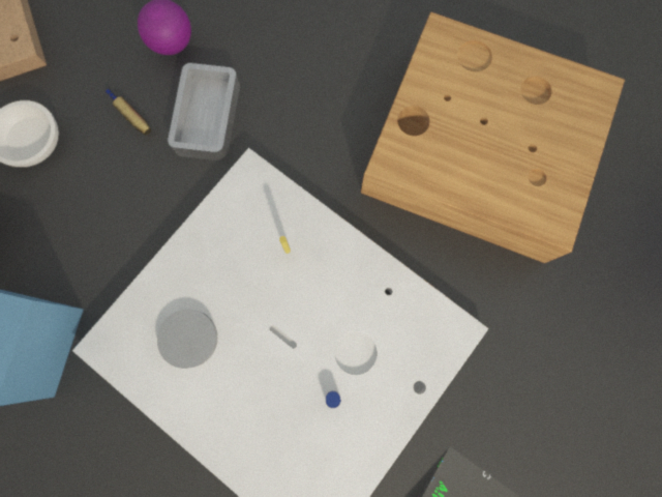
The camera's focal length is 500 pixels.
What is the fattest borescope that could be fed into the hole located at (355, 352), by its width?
approximately 1.2 inches

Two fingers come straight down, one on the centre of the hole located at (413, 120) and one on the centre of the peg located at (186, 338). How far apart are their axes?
approximately 8.5 inches

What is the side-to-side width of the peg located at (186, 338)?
approximately 1.6 inches

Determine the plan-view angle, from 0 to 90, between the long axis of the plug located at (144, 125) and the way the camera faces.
approximately 44°

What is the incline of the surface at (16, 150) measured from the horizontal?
approximately 2°

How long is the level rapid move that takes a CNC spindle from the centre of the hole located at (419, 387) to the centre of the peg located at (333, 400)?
approximately 2.3 inches

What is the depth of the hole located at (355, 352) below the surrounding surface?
approximately 0.2 inches

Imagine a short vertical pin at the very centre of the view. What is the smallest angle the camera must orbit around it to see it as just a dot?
approximately 12°

